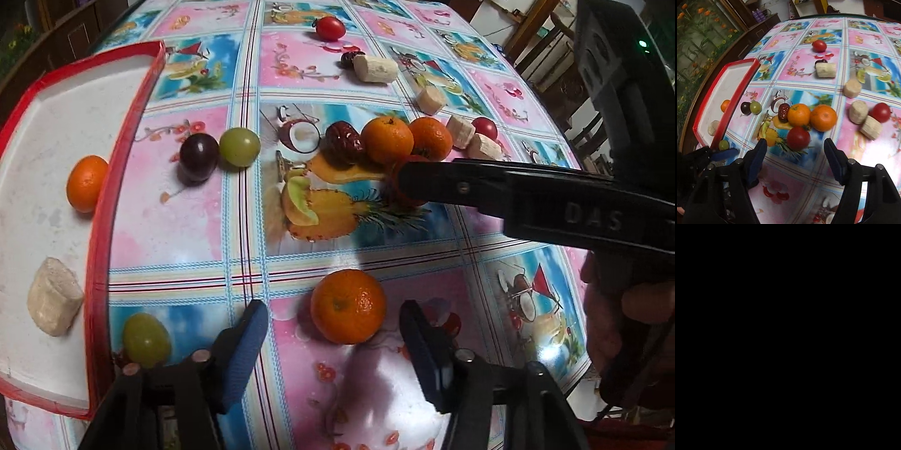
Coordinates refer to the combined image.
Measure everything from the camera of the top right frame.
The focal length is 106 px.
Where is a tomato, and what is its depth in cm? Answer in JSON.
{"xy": [798, 138], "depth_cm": 13.1}
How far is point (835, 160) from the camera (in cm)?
7.9
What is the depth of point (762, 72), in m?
0.272
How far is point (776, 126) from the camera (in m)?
0.182
